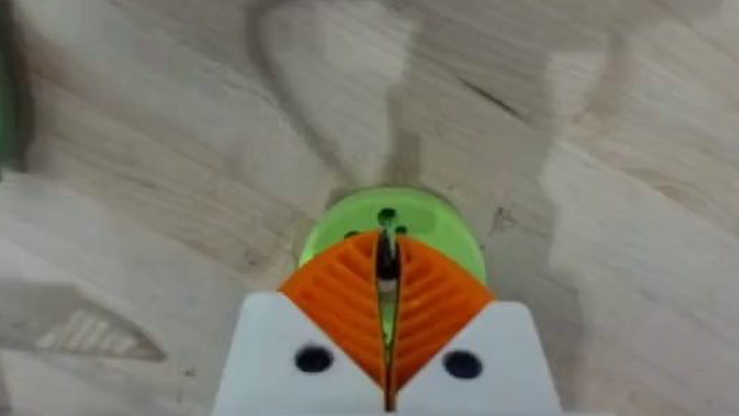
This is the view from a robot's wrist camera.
**Tell me how far it is between the spot at pixel (413, 347) and the spot at pixel (569, 389). [inches]**
6.9 inches

**Tell me how far it is between the spot at pixel (430, 309) and the spot at pixel (425, 54). [inches]**
4.6 inches

**Tell me how far it is between the spot at pixel (9, 402) and the spot at pixel (325, 43). [inches]**
11.1 inches

**The spot at pixel (413, 347) and the spot at pixel (569, 389): which of them is farther from the lens?**
the spot at pixel (569, 389)

